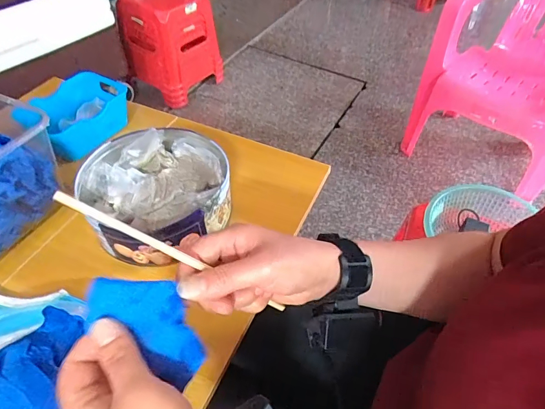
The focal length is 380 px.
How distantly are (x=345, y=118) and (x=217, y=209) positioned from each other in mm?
1048

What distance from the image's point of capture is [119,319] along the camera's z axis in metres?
0.278

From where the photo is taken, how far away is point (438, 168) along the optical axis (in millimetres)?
1247

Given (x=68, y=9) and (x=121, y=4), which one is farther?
(x=121, y=4)

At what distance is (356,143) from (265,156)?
31.39 inches

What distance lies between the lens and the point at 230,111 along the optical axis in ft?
4.717

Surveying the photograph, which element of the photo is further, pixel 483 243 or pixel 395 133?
pixel 395 133

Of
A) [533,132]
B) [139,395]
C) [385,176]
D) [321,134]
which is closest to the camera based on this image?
[139,395]

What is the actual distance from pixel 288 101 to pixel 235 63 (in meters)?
0.306

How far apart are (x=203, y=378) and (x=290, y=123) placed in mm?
1106

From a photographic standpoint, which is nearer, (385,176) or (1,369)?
(1,369)

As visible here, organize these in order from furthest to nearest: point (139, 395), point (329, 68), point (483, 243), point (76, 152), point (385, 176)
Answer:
1. point (329, 68)
2. point (385, 176)
3. point (76, 152)
4. point (483, 243)
5. point (139, 395)

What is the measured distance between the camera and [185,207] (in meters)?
0.509

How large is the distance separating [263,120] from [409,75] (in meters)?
0.679

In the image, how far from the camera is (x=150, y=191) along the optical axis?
51.2 cm

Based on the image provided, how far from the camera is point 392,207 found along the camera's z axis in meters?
1.159

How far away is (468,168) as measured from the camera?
1.237 m

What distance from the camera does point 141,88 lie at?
4.708 feet

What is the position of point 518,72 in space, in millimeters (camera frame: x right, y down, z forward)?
(737, -396, 1115)

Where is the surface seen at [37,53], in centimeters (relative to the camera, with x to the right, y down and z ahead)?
(-61.7, -39.7, 103.9)

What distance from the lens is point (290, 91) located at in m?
1.537

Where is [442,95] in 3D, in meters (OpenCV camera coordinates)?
(0.492, -0.316, 1.091)

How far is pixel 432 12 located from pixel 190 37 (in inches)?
49.92
